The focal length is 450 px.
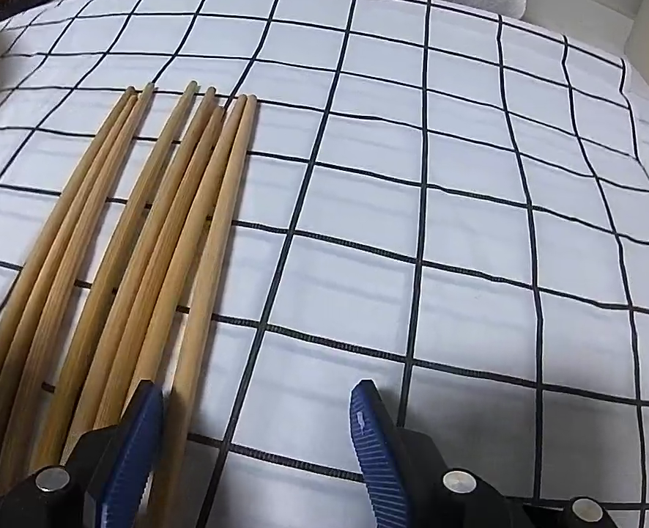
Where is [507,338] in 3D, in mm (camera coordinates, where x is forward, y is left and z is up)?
(143, -63, -24)

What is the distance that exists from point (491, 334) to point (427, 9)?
8.27 inches

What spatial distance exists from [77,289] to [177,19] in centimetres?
19.5

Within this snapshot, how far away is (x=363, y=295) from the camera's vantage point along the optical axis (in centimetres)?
14.8

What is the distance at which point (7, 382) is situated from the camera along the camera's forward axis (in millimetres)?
112

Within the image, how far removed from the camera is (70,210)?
0.154 meters

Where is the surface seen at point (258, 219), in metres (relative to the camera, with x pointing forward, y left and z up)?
(0.162, 0.024, 0.016)

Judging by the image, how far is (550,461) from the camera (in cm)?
11.9

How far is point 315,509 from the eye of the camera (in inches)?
4.21

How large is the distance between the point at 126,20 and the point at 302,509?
0.290m

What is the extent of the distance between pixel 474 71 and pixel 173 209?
0.187m

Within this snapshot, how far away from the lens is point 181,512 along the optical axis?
0.101 metres

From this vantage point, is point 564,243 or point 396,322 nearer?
point 396,322

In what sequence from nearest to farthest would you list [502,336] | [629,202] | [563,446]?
[563,446] → [502,336] → [629,202]

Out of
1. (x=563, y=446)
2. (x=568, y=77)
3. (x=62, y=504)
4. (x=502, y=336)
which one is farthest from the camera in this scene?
(x=568, y=77)

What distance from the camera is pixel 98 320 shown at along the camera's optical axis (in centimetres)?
13.1

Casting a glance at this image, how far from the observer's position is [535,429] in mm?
125

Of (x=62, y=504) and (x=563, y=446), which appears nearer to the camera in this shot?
(x=62, y=504)

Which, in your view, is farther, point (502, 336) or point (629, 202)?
point (629, 202)

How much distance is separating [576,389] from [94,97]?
25.4 centimetres

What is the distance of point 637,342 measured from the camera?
0.144m

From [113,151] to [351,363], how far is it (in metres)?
0.133

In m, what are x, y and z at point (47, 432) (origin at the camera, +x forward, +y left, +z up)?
(0.106, 0.079, -0.049)
